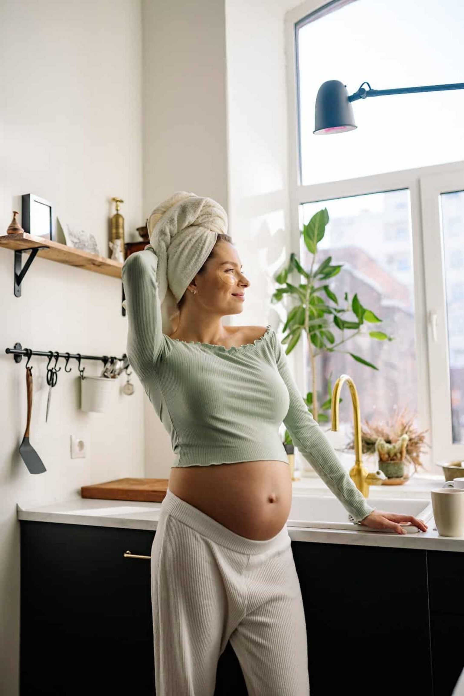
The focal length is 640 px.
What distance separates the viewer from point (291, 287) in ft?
8.79

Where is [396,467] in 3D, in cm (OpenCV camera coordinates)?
(60, 44, 236)

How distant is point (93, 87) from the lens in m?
2.34

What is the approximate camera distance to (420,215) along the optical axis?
264 centimetres

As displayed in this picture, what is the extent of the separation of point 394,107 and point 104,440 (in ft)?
6.04

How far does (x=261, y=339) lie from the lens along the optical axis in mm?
1609

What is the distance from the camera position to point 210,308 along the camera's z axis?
1.55m

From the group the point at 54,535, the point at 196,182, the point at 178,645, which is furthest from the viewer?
the point at 196,182

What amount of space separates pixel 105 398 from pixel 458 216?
156cm

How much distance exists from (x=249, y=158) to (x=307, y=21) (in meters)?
0.90

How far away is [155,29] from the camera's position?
263 centimetres

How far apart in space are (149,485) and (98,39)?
5.38 feet

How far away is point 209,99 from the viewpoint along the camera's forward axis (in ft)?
8.07

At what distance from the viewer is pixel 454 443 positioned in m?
2.53

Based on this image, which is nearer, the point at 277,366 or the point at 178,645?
the point at 178,645

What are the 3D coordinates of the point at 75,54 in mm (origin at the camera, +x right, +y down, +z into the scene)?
(-549, -1030, 2254)

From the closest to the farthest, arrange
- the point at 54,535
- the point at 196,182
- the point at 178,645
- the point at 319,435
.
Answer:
the point at 178,645 → the point at 319,435 → the point at 54,535 → the point at 196,182

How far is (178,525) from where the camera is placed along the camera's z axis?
1413 millimetres

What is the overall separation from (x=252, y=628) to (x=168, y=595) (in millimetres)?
196

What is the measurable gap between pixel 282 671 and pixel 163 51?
7.51ft

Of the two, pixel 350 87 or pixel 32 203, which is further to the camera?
pixel 350 87

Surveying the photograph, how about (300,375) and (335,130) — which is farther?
(300,375)

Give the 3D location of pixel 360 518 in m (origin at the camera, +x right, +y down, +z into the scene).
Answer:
(0.31, 0.42, 1.57)
